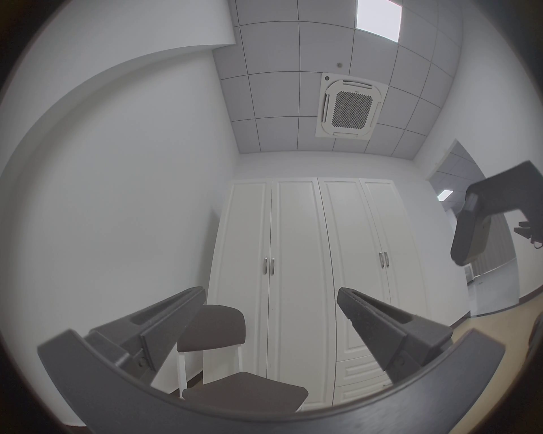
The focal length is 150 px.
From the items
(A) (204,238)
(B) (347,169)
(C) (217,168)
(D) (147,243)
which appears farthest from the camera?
(B) (347,169)

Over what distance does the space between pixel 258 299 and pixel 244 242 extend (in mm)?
393

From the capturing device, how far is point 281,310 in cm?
77.1

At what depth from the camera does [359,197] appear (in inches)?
43.35

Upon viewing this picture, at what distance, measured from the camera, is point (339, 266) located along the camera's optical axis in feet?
2.83

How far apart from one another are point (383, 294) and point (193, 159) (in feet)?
5.62

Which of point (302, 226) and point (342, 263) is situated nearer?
point (342, 263)

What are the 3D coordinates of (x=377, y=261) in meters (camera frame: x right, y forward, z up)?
(0.730, 0.845, -0.300)

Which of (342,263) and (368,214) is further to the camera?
(368,214)

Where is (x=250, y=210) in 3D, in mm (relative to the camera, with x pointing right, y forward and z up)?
(-160, 1126, 58)

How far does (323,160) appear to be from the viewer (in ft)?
7.04

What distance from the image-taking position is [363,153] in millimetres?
2200

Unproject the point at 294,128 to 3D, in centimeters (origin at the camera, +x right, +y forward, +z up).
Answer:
(34.3, 193.8, 130.4)

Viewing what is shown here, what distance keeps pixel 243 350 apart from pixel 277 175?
1.97 m

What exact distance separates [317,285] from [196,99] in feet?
5.71

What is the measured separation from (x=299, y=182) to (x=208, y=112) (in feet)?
3.85

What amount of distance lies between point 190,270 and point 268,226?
69.1 centimetres

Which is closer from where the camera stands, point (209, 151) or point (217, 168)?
point (209, 151)

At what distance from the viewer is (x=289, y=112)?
5.631 feet

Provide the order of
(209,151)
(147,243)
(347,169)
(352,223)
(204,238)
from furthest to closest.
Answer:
(347,169)
(209,151)
(204,238)
(352,223)
(147,243)

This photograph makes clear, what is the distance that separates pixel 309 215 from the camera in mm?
1060

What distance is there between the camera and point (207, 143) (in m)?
1.29

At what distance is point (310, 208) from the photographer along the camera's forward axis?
109.0 cm
